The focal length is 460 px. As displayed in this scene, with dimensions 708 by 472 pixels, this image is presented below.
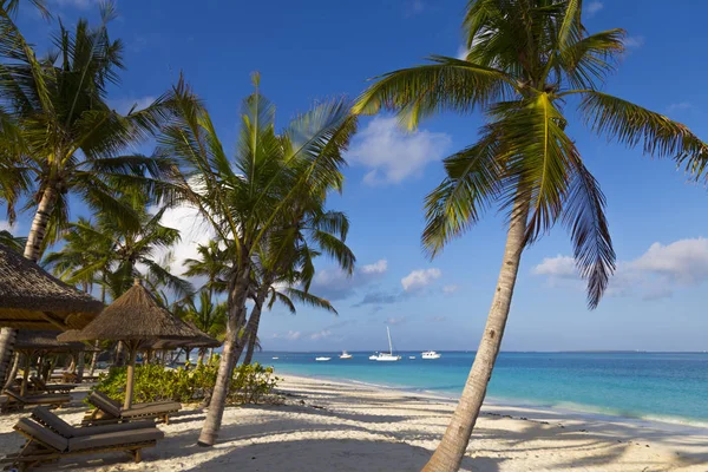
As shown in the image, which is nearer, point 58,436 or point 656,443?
point 58,436

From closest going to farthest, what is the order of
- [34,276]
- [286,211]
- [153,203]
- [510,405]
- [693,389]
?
[34,276], [286,211], [153,203], [510,405], [693,389]

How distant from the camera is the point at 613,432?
1473 centimetres

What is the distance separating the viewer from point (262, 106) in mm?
8578

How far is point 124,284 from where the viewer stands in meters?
18.7

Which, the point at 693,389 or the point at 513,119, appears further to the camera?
the point at 693,389

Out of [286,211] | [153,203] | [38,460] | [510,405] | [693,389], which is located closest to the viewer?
[38,460]

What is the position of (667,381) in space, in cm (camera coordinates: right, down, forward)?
(2802, 1303, 4138)

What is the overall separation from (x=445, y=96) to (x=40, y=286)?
5351 mm

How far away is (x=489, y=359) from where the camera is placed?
5035 millimetres

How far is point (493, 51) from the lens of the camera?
21.4ft

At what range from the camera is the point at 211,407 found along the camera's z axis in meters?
7.43

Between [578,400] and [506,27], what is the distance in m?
27.3

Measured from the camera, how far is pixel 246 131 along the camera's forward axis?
8539 millimetres

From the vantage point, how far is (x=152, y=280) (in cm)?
2523

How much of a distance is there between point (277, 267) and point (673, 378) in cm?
5066

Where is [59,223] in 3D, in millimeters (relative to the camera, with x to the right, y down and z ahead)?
(-7472, -314, 11742)

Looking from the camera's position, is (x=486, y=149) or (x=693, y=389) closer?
(x=486, y=149)

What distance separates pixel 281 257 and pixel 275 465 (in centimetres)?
456

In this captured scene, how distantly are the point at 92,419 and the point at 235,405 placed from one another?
13.0ft

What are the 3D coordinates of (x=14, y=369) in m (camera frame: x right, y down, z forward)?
(-11.90, 4.70, 16.23)

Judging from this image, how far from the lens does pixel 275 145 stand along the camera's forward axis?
27.6 ft

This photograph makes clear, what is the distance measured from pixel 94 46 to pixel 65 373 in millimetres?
16585
